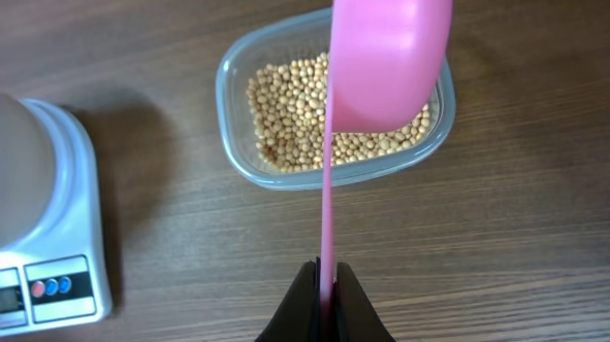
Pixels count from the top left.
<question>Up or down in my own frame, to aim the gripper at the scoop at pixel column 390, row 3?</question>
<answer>up</answer>
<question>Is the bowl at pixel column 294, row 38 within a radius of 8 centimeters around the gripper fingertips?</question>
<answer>Nope.</answer>
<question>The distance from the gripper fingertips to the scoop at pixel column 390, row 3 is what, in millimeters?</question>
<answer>83</answer>
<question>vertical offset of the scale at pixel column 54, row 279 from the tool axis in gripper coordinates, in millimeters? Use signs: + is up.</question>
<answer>-158</answer>
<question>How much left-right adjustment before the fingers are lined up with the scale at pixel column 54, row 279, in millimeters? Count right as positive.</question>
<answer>-251</answer>
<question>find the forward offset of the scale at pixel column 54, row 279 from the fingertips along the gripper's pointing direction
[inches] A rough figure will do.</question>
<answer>6</answer>
